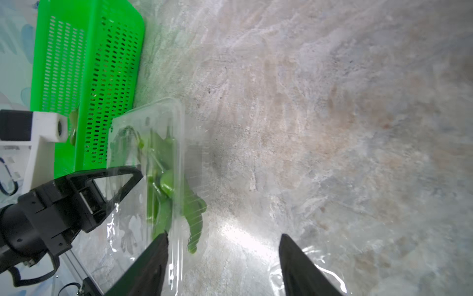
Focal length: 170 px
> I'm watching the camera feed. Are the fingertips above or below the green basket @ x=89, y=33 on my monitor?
below
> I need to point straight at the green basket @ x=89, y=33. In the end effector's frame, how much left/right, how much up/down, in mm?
196 mm to the left; 119 mm up
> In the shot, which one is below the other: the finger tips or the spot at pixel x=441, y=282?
the spot at pixel x=441, y=282
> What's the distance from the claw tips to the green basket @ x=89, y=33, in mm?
313 mm
